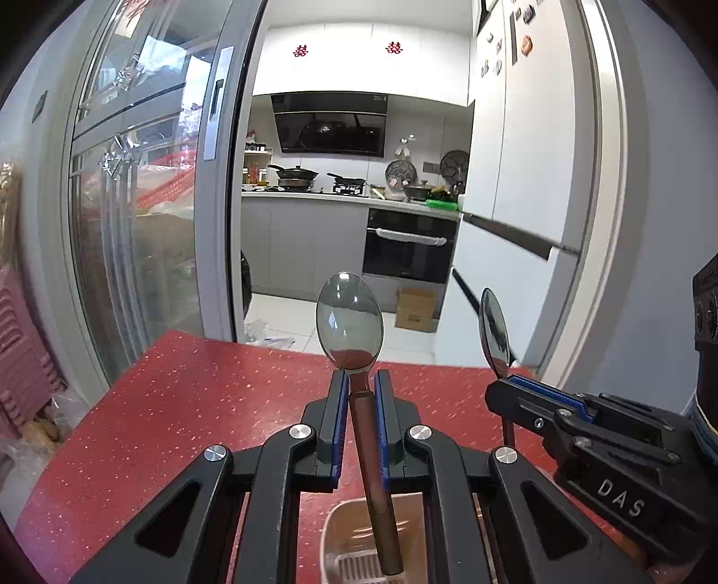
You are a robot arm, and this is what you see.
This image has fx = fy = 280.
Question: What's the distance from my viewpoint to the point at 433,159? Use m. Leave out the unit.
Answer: 2.04

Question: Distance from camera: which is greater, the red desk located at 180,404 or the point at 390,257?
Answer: point at 390,257

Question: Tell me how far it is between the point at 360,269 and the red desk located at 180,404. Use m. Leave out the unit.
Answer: 1.72

